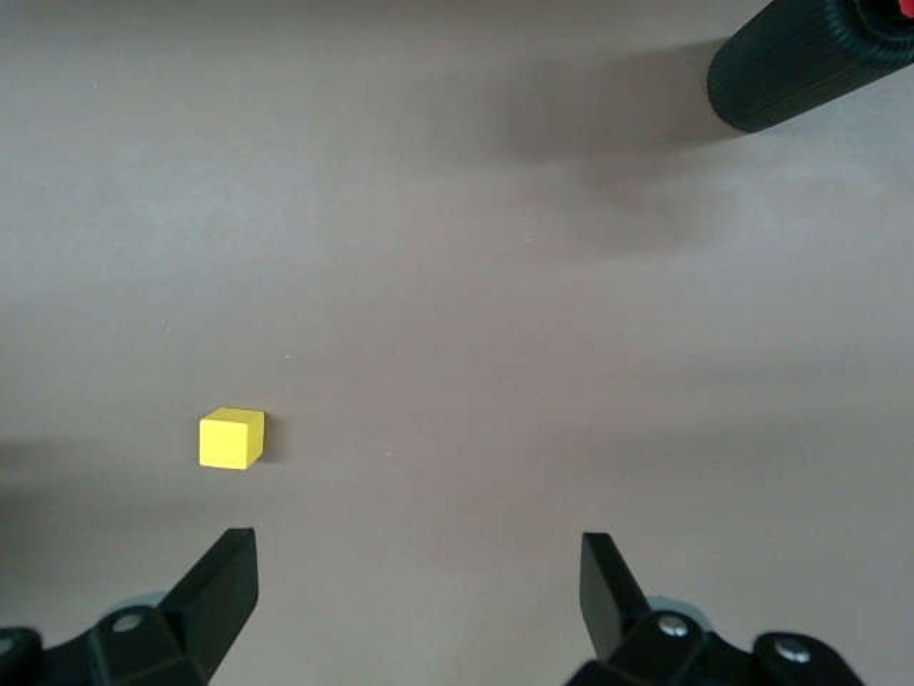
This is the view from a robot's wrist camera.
Do you know how wide the yellow block at pixel 230,432 is? Answer: I'd put it at 0.062 metres.
What distance is the yellow block at pixel 230,432 from the camera at? Answer: Somewhere near 0.551 metres.
